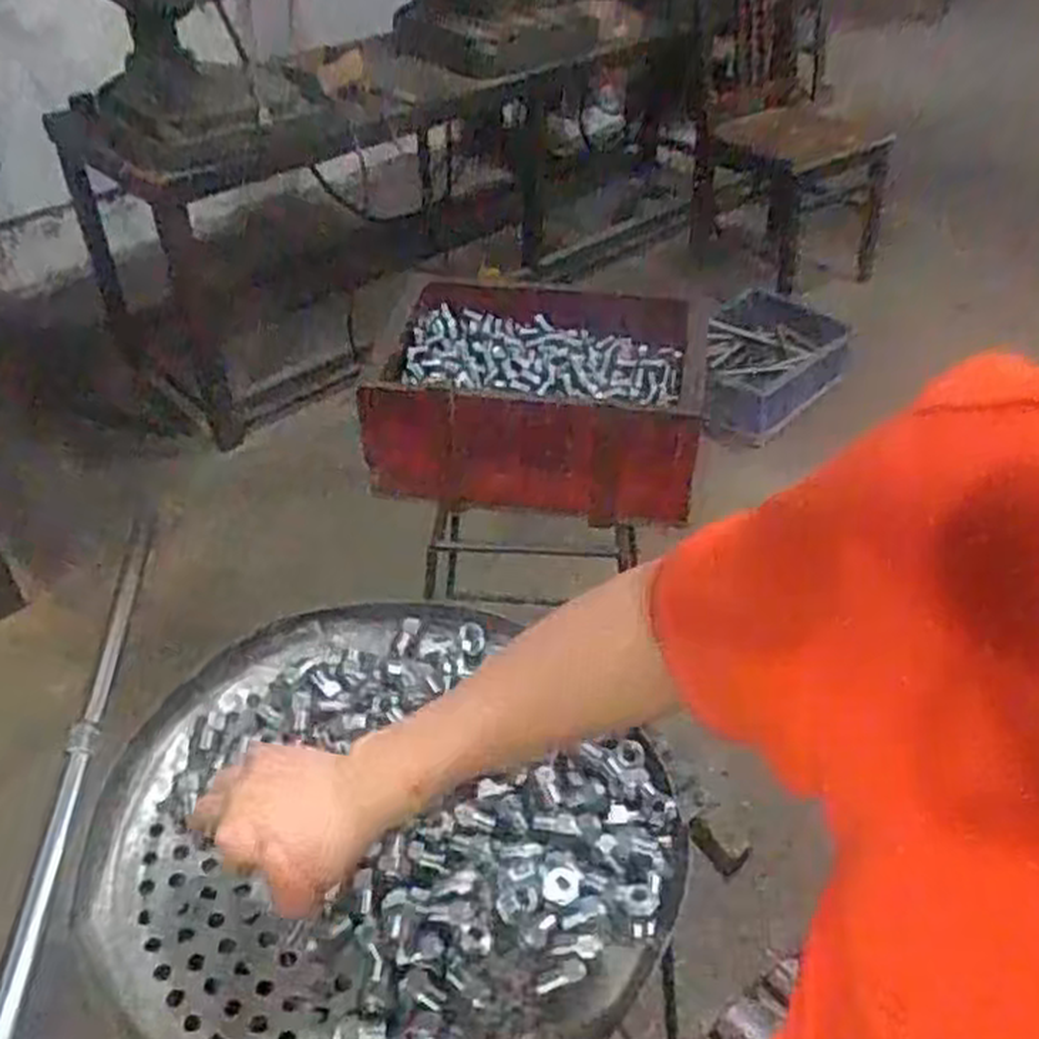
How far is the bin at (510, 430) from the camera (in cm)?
108.4
